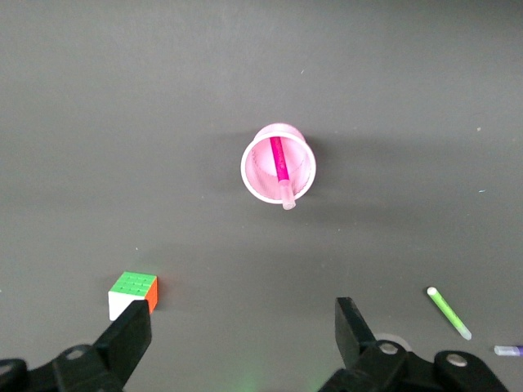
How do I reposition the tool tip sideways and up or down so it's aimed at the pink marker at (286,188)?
right: 3.7 centimeters, up: 5.6 centimeters

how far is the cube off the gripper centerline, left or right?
left: 21.1 centimeters

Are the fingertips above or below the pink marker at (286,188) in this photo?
below

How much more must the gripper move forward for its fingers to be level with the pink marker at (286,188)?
23.3 centimeters

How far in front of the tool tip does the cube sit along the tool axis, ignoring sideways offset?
35.9 centimeters

